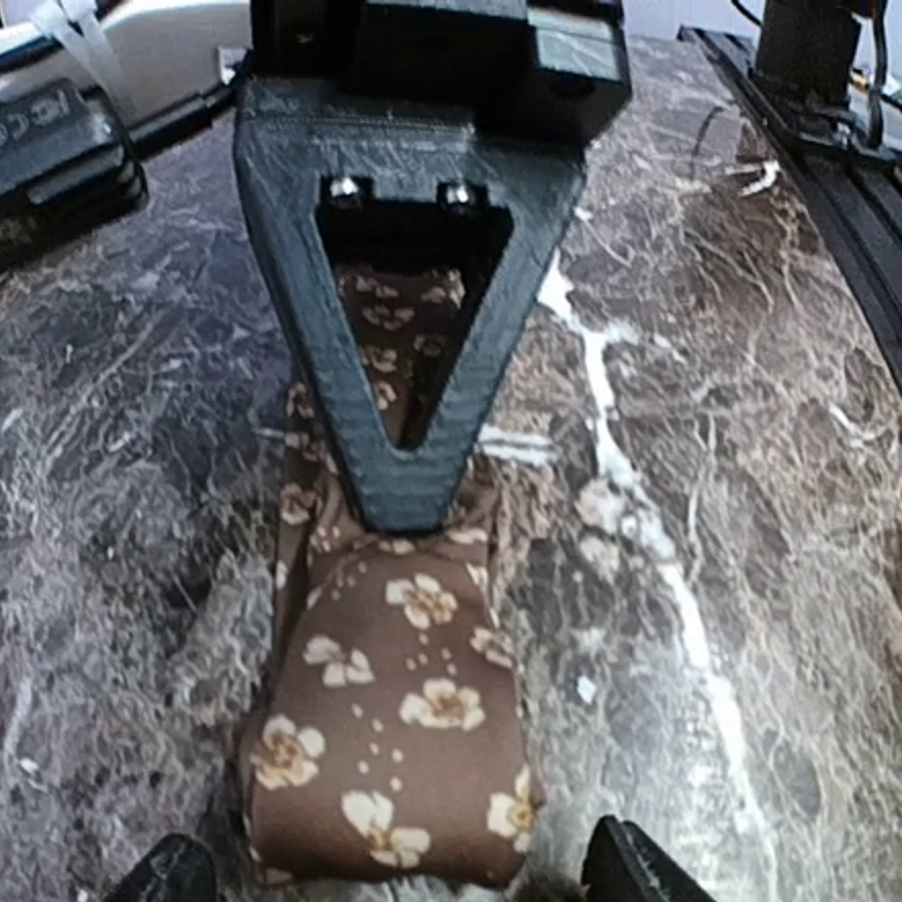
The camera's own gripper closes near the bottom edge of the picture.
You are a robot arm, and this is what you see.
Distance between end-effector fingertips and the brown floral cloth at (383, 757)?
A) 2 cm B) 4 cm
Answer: A) 2 cm
